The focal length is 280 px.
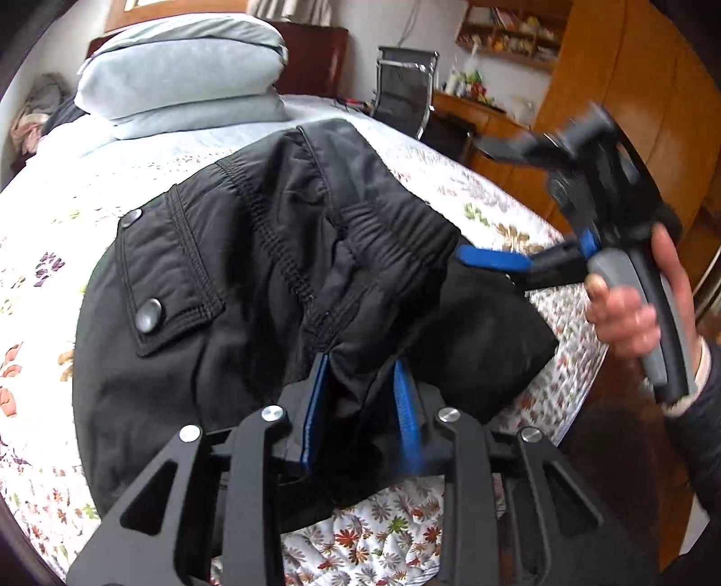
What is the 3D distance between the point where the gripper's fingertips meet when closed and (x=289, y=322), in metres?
0.04

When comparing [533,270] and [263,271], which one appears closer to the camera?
[263,271]

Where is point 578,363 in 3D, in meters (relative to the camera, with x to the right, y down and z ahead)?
(0.273, 0.085, 0.265)

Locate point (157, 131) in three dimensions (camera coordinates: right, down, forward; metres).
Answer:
(-0.634, -0.510, 0.561)

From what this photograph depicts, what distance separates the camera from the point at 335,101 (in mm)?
1471

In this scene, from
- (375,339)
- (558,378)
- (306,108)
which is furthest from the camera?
(306,108)

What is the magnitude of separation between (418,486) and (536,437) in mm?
121

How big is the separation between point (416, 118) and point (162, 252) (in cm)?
147.8

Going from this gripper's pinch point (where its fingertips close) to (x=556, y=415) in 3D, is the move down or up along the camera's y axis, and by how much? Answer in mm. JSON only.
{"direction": "down", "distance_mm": 85}

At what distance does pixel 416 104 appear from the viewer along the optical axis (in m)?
1.18

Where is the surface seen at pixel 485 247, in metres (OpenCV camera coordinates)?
(0.192, -0.077, 0.398)

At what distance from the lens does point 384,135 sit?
861mm

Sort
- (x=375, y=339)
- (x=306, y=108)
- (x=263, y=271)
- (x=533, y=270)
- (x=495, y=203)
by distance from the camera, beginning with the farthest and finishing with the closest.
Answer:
(x=306, y=108), (x=495, y=203), (x=533, y=270), (x=263, y=271), (x=375, y=339)

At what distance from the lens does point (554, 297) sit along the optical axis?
36.0 centimetres

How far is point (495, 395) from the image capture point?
0.16 meters

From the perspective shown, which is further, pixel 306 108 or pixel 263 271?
pixel 306 108

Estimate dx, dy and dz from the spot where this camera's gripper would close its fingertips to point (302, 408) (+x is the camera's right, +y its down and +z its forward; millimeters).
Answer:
(-20, 2, -46)

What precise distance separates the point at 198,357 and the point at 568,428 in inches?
12.76

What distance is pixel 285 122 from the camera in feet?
2.59

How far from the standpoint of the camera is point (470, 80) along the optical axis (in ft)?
6.22

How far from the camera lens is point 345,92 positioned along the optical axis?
169.4 cm

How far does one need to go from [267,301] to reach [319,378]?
5.5 cm

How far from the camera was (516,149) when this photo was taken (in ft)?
0.36

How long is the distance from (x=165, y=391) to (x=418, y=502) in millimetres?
164

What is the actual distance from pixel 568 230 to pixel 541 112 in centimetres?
74.4

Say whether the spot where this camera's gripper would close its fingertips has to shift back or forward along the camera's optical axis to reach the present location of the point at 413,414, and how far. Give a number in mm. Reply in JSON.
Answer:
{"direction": "back", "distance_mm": 48}

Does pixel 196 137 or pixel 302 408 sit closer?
pixel 302 408
